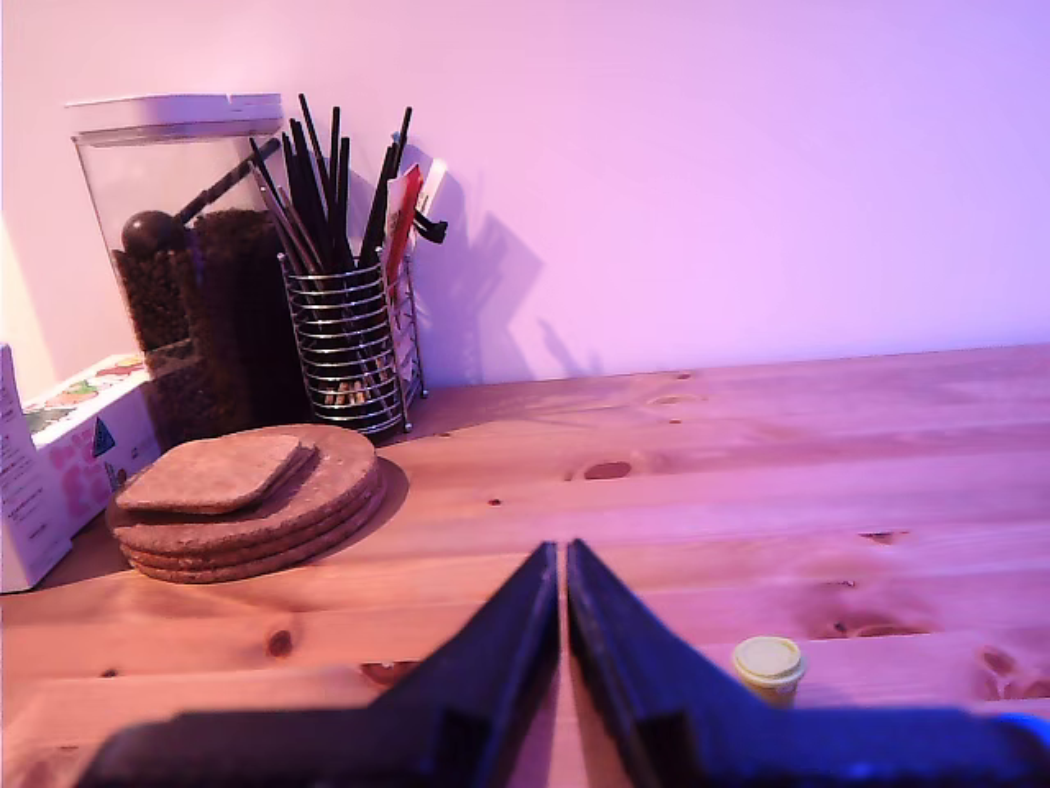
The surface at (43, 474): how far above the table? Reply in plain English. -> It's 3.0 inches up.
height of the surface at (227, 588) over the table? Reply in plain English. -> It's 0.0 inches up.
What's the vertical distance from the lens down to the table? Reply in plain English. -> It's 10.1 inches up.
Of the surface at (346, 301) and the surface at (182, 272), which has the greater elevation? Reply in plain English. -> It's the surface at (182, 272).
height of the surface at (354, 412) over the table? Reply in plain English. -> It's 1.5 inches up.
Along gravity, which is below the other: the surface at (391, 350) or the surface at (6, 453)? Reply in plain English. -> It's the surface at (391, 350).
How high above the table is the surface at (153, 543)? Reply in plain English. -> Its height is 1.9 inches.
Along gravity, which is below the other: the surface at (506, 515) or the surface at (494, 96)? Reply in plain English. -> It's the surface at (506, 515).
